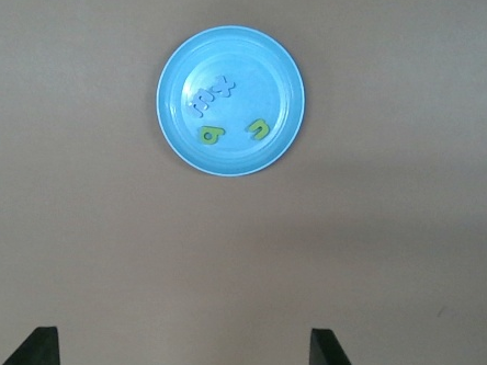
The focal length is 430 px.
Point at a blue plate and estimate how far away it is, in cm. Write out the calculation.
Location: (272, 78)
Endpoints: (230, 25), (230, 177)
Apparent size = 177 - 25 = 152 px
True size ~ 20.1 cm
Distance = focal length * true size / apparent size = 430 * 20.1 / 152 = 56.9 cm
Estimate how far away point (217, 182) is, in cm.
61.8
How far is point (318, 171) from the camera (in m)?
0.613
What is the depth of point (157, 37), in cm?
58.3
